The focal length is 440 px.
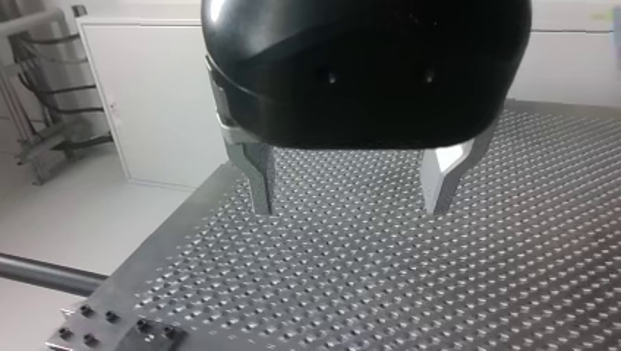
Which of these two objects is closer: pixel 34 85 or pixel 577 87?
pixel 577 87

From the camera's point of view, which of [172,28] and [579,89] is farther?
[172,28]

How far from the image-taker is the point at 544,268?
0.48 metres

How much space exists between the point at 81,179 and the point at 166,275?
6.279 ft

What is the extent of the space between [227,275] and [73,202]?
5.829 ft

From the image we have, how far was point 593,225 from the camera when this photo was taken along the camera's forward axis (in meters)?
0.54

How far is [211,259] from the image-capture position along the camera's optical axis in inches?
20.28

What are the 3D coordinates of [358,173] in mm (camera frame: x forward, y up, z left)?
(665, 24, -64)

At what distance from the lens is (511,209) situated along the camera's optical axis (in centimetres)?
57.0

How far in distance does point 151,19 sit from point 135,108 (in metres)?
0.40

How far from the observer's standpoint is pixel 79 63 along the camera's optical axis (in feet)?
6.67

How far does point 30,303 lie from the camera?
1594mm

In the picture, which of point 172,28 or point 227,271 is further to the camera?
point 172,28

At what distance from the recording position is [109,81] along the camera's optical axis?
69.58 inches

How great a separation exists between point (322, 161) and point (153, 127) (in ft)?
4.37

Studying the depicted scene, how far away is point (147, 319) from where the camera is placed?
17.28 inches

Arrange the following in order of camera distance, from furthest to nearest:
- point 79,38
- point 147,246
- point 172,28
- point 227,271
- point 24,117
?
1. point 24,117
2. point 79,38
3. point 172,28
4. point 147,246
5. point 227,271

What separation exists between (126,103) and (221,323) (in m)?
1.60

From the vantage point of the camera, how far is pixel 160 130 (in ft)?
5.97

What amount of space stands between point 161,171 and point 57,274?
4.796ft

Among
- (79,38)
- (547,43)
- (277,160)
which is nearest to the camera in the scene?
(277,160)

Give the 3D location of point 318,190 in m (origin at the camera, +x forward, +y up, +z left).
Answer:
(0.628, -0.002, -0.004)

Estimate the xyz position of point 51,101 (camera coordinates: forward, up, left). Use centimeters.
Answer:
(217.2, 42.8, 128.2)
